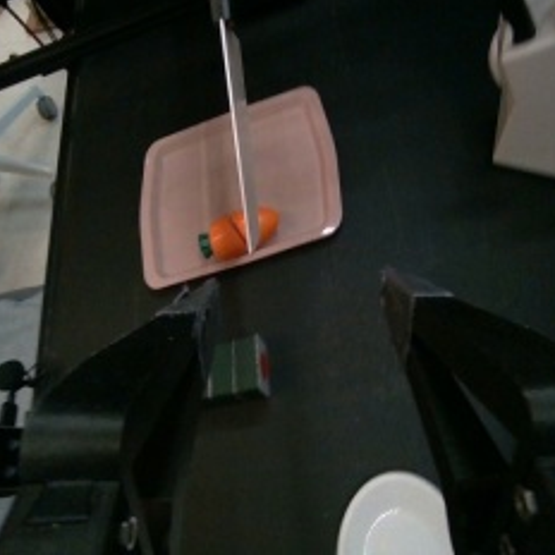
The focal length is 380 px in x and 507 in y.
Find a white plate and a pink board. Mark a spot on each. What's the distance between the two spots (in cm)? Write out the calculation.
White plate: at (393, 513), depth: about 29.6 cm
Pink board: at (190, 175), depth: about 45.5 cm
Offset across the image: about 30.1 cm
Depth offset = 45.5 - 29.6 = 15.9 cm
Total distance = sqrt(offset across the image^2 + depth offset^2) = sqrt(30.1^2 + 15.9^2) = 34.0 cm
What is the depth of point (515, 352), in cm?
8.5
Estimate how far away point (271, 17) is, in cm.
51.2
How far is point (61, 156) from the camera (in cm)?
52.6
